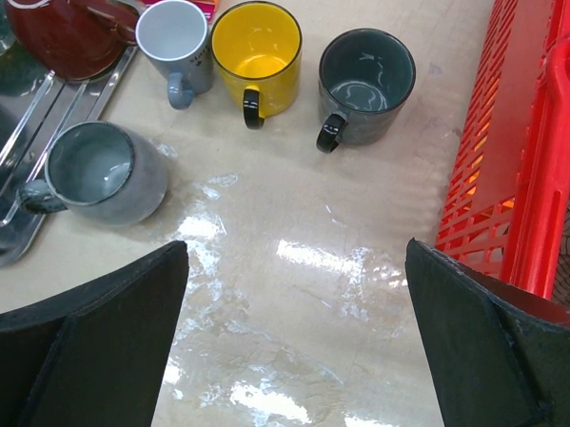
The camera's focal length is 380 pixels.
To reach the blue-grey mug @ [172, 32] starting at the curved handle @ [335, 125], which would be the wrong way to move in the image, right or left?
right
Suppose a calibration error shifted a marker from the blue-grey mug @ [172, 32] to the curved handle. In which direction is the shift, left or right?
right
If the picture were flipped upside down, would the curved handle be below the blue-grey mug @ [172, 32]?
no
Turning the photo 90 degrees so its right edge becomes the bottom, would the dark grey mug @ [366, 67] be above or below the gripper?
below
